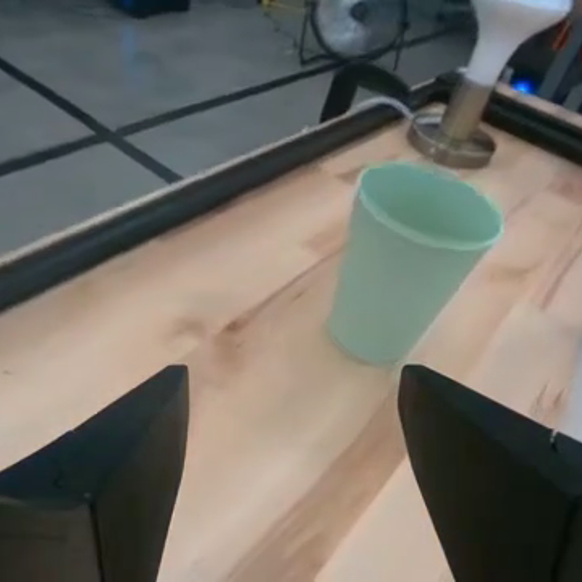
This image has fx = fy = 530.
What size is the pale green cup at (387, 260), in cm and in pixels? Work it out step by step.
True span ~ 12.2 cm
Endpoints: (330, 333), (454, 175)
Span in pixels = sqrt((454 - 330)**2 + (333 - 175)**2) = 201 px
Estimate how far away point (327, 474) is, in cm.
27.4
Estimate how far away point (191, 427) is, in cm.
28.1
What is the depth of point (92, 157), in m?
2.071
